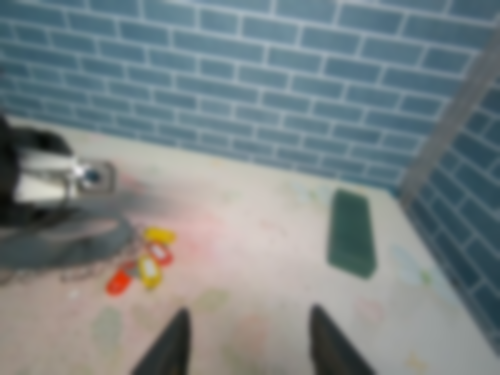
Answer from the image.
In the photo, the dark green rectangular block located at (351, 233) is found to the right of the gripper.
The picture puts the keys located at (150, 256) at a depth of 12.3 inches.
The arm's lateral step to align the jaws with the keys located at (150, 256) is 5.5 inches to the left.
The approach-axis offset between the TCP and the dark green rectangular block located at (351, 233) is 9.4 inches.
